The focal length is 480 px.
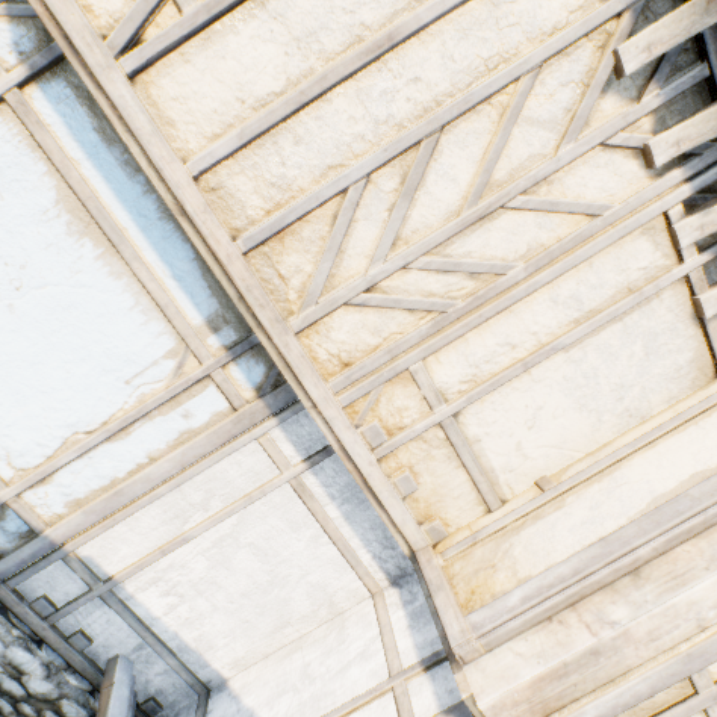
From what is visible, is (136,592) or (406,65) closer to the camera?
(406,65)

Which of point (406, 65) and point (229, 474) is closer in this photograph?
point (406, 65)

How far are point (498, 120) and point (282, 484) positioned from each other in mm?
2809

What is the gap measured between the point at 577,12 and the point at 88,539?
15.2 ft

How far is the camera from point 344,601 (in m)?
4.03

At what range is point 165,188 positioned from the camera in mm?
2732

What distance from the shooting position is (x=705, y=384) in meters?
3.33

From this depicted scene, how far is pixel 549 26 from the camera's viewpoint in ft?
9.04

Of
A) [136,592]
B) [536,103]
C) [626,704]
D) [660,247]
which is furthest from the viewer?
[136,592]

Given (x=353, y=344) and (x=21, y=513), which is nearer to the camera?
(x=353, y=344)

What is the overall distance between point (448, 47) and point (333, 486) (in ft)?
9.62

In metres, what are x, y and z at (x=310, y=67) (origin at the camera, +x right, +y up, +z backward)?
(-0.25, 1.48, -2.65)

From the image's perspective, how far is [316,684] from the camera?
3.50 meters

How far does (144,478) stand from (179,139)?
2.33 m

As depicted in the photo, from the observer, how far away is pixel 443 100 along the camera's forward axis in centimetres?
276

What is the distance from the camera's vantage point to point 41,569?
3.60 m

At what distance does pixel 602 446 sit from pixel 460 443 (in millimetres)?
1027

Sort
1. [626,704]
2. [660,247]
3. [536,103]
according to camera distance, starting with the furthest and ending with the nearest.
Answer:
[660,247] > [536,103] > [626,704]

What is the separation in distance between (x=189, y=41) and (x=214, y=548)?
3343mm

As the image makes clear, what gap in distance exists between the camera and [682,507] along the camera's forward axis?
2.50 meters

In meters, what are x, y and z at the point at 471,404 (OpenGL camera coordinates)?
(0.74, -0.32, -3.15)

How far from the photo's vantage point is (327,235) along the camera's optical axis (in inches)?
111

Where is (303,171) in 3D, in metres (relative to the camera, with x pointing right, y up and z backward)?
(-0.30, 1.00, -2.75)
